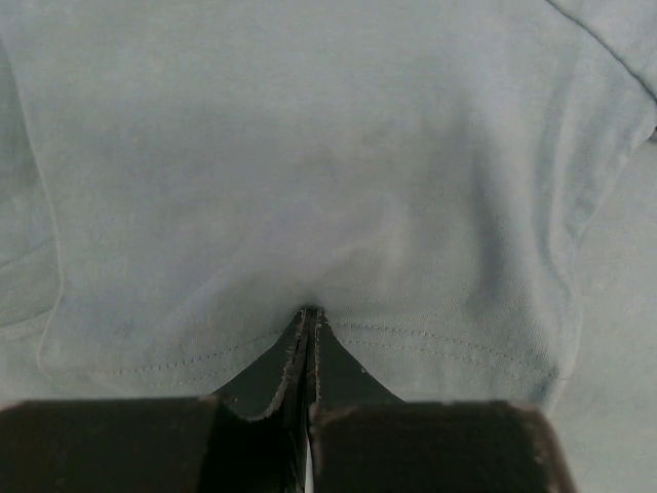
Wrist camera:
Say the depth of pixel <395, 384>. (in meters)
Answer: around 0.15 meters
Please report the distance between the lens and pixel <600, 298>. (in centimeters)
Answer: around 15 centimeters
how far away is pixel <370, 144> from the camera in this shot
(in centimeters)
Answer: around 14 centimeters
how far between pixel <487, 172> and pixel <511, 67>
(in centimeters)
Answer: around 4 centimeters
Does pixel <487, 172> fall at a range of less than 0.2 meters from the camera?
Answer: yes
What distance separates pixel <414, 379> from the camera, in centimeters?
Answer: around 15 centimeters
